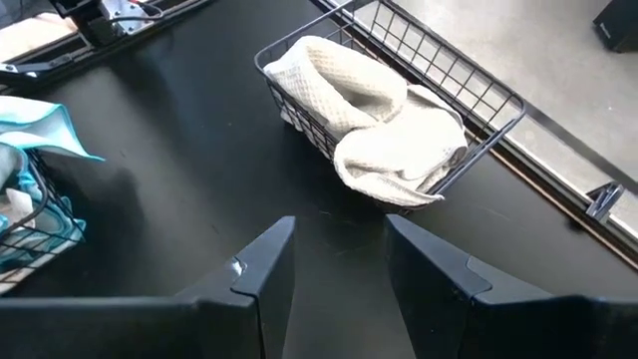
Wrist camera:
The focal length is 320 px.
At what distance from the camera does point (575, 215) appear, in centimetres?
Around 46.0 cm
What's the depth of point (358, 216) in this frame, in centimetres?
Around 45.4 cm
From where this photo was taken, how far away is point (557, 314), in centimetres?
Around 4.2 cm
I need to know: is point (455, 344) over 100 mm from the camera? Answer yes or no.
No
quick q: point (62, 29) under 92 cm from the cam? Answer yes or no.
Yes
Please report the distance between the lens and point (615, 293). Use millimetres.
Around 417 mm
